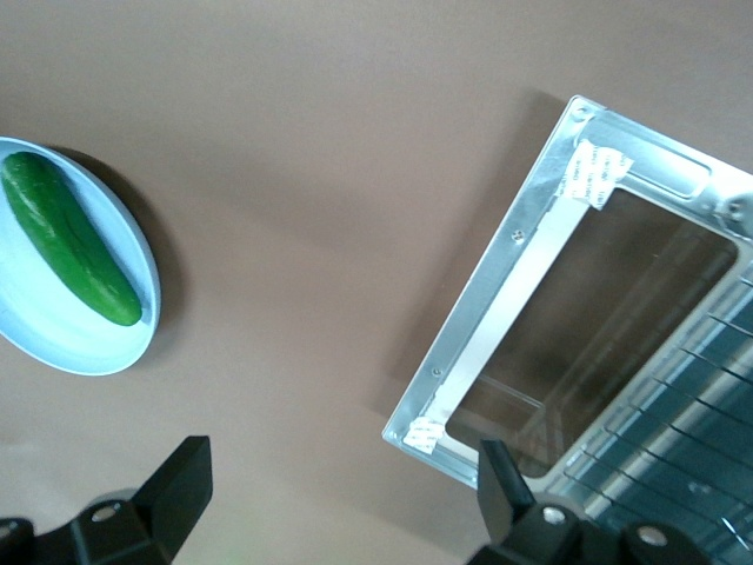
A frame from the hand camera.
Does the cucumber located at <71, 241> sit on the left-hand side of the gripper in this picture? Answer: Yep.
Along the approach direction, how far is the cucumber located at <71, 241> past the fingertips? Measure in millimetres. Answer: Something like 226 millimetres.
